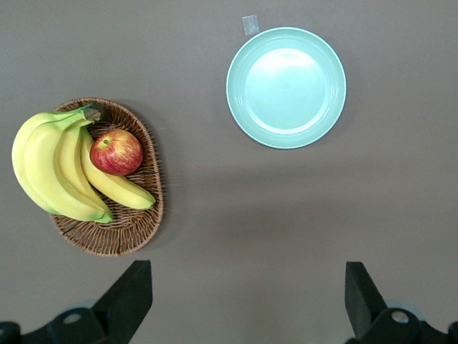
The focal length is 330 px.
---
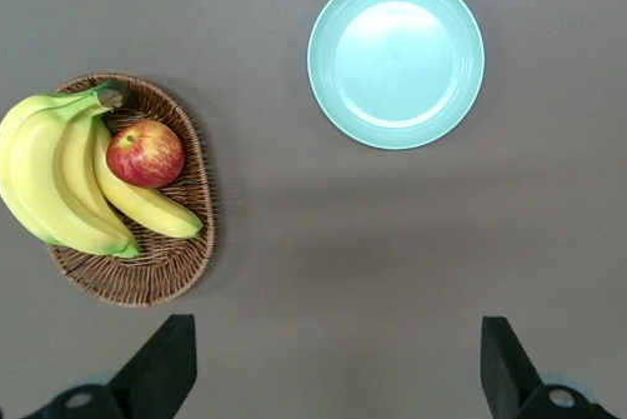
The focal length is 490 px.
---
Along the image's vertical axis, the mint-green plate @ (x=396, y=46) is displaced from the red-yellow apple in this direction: up.
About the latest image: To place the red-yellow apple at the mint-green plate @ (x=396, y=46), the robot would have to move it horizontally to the right in the image.
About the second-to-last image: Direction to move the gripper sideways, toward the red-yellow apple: left.
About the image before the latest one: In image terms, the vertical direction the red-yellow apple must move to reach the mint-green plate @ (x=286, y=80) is up.
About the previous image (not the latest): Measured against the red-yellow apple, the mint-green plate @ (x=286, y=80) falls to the right in the image.
